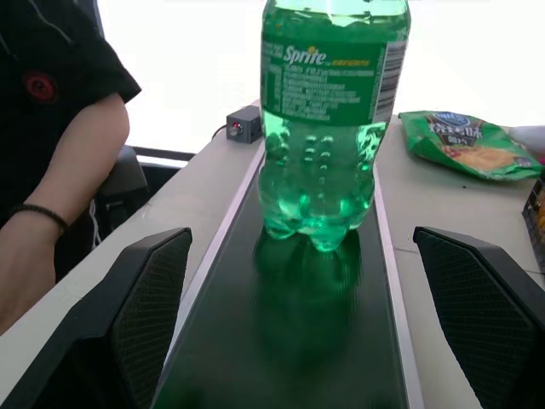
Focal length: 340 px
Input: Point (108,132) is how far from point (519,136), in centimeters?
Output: Approx. 53.8 cm
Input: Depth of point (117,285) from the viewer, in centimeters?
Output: Approx. 6.5 cm
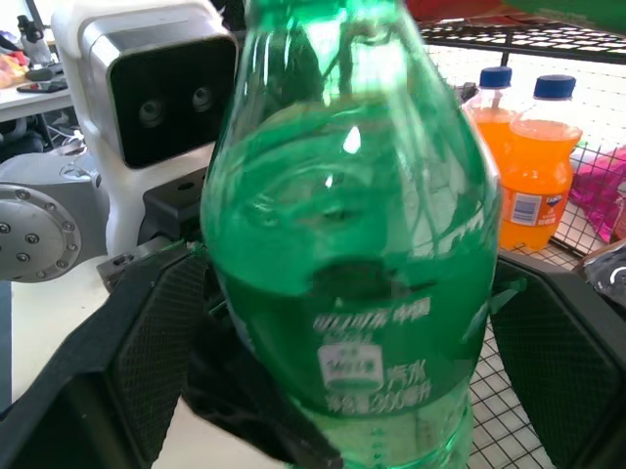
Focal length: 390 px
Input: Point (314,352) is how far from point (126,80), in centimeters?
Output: Approx. 8.5 cm
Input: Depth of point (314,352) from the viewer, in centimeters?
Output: Approx. 7.3 cm
